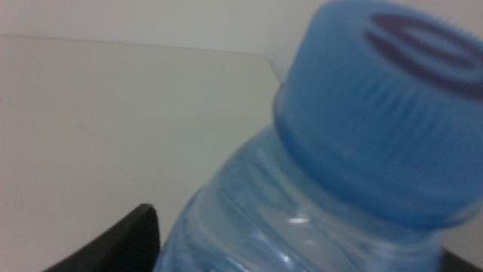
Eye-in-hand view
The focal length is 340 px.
The Euclidean distance from the gripper fingertips to the blue cap at (385,113) is 0.22 meters.
